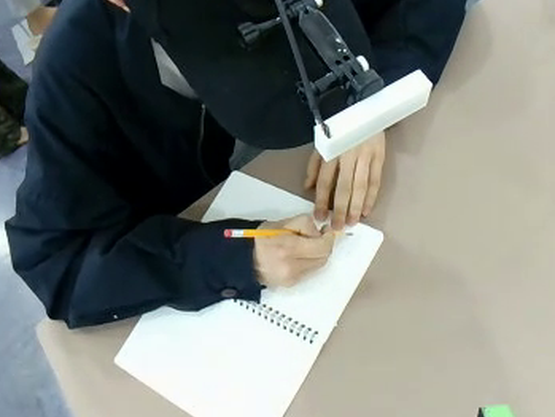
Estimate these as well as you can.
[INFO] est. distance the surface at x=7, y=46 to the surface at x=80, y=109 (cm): 222.1
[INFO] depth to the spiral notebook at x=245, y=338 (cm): 61.9
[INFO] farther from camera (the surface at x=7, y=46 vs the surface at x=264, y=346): surface at x=7, y=46
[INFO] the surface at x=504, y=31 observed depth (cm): 72.6
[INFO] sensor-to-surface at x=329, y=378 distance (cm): 58.1
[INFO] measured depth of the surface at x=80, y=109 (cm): 59.8
